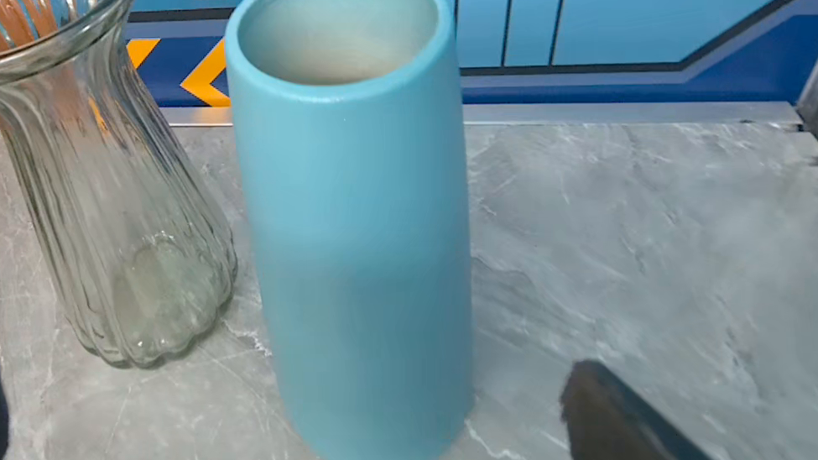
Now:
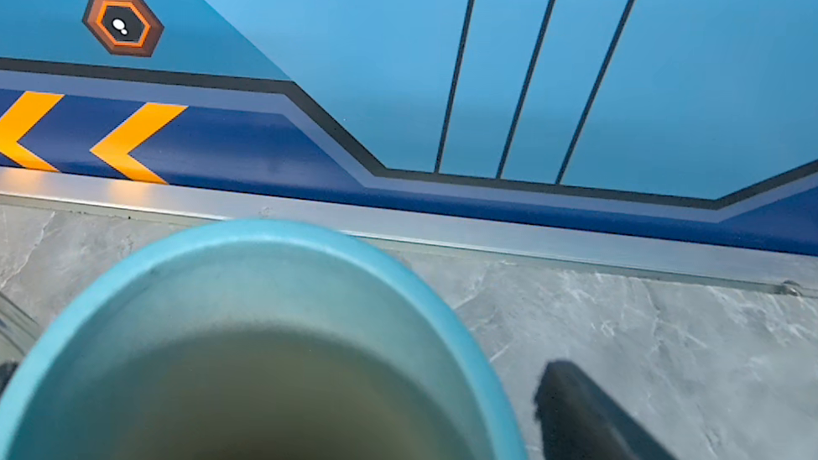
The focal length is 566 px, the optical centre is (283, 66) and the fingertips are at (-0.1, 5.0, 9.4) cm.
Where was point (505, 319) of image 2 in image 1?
[513, 159]
